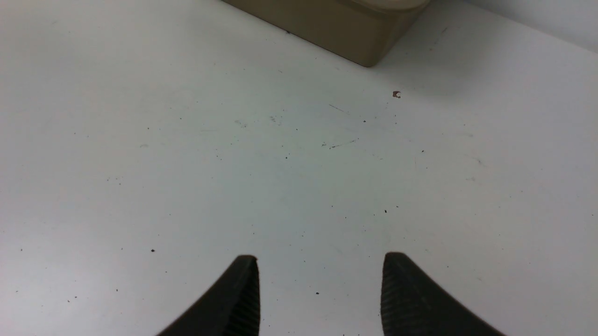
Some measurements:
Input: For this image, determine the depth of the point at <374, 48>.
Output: 0.408 m
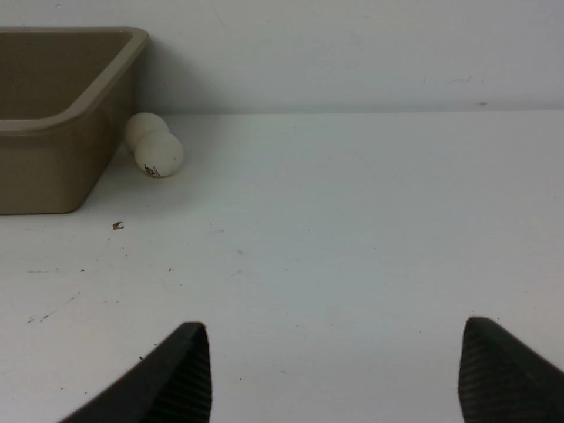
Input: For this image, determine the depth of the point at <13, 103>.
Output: 0.576 m
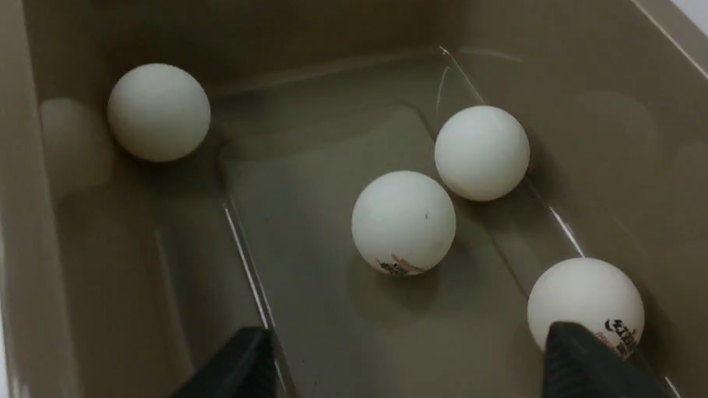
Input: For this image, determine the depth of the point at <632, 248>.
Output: 0.281 m
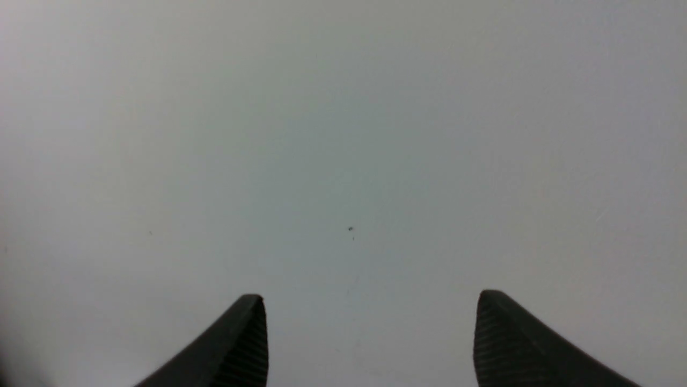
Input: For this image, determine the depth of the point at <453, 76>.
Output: 0.293 m
